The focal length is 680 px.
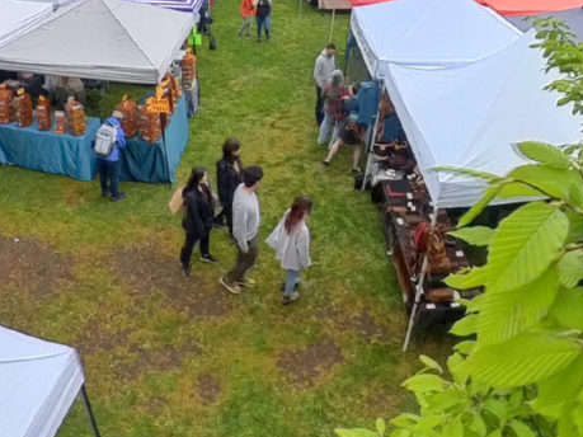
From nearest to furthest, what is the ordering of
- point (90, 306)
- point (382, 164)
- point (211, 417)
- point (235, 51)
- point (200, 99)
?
point (211, 417)
point (90, 306)
point (382, 164)
point (200, 99)
point (235, 51)

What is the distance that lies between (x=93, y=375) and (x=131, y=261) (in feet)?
6.00

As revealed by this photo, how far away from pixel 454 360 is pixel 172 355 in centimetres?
485

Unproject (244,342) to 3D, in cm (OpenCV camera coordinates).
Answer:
(-48, 118, 676)

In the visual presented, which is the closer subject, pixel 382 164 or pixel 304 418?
pixel 304 418

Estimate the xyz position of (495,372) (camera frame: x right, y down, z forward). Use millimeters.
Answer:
(341, 257, 1255)

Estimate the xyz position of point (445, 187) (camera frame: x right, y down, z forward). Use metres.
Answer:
(1.32, -0.29, 6.24)

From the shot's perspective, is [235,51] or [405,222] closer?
[405,222]

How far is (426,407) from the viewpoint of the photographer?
2124 millimetres

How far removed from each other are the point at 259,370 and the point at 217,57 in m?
9.58

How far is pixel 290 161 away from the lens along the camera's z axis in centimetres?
1016

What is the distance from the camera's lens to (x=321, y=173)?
32.3ft

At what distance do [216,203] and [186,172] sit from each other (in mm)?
1876

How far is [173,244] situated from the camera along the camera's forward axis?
812cm

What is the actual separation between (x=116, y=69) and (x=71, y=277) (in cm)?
298

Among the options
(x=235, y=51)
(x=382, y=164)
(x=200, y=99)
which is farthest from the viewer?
(x=235, y=51)

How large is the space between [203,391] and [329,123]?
5.38 m

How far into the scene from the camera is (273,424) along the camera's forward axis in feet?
19.3

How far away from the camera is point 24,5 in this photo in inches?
412

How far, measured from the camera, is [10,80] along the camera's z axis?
1047 centimetres

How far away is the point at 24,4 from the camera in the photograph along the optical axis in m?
10.5

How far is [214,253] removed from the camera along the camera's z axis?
26.2ft
